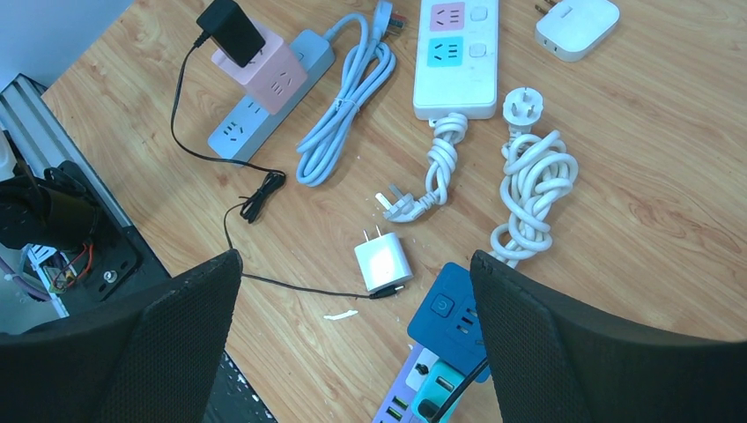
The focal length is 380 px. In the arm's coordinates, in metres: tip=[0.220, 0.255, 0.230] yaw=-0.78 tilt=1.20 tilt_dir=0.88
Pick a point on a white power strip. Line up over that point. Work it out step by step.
White power strip: pixel (457, 35)
Going straight down, the gripper lands at: (418, 302)
Error right in the picture: about 0.054 m
Error up in the picture: about 0.255 m
Picture right, in the arm's axes = (cos(yaw), sin(yaw)) = (cos(-0.78), sin(-0.78)) = (0.711, -0.703)
Picture up, in the arm's axes = (-sin(yaw), cos(yaw)) = (0.703, 0.711)
Move = error right * picture right + error up * picture up = 0.054 * (0.711, -0.703) + 0.255 * (0.703, 0.711) = (0.218, 0.143) m
Target = tip + move = (0.220, 0.255) + (0.218, 0.143) = (0.438, 0.398) m
Length of the move = sqrt(0.218^2 + 0.143^2) = 0.261 m
Already lined up (within 0.02 m)? 0.261 >= 0.02, so no
